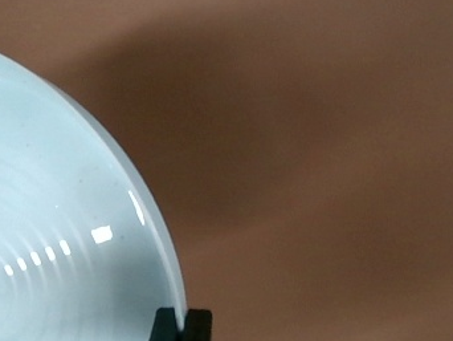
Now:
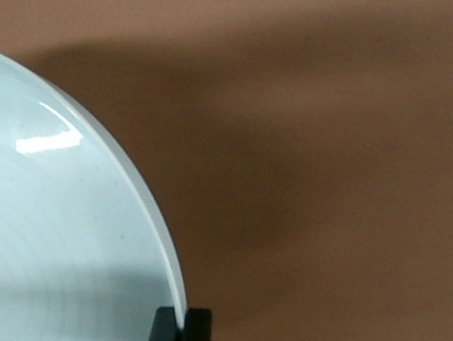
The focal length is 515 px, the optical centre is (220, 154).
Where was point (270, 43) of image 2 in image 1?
[412, 26]
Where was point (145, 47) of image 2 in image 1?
[332, 51]
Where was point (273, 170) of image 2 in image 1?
[429, 106]
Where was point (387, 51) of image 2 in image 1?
out of view
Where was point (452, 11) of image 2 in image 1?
out of view
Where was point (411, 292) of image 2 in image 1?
out of view
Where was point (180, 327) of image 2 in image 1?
on the gripper
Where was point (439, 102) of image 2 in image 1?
out of view
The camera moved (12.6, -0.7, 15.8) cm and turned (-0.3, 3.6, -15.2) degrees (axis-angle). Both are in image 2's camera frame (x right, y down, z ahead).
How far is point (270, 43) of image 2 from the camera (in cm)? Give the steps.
In image 1: (412, 26)
Lens distortion: small
Corrected for the turn = (412, 26) rotated by (0.3, -3.6, 15.2) degrees = (403, 76)
Parallax in x = 403 − 270 = 133 px
Pixels from centre = 403 − 220 = 183 px
Depth = (focal length × move right − pixels from centre × move ahead) ÷ parallax = (515 × 12.6 − 183 × 15.8) ÷ 133 = (6489 − 2891.4) ÷ 133 = 3597.6 ÷ 133 = 27.0 cm
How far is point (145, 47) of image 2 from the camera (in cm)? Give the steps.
In image 1: (332, 51)
Lens distortion: small
Corrected for the turn = (332, 51) rotated by (0.3, -3.6, 15.2) degrees = (322, 78)
Parallax in x = 322 − 145 = 177 px
Pixels from centre = 322 − 220 = 102 px
Depth = (focal length × move right − pixels from centre × move ahead) ÷ parallax = (515 × 12.6 − 102 × 15.8) ÷ 177 = (6489 − 1611.6) ÷ 177 = 4877.4 ÷ 177 = 27.6 cm
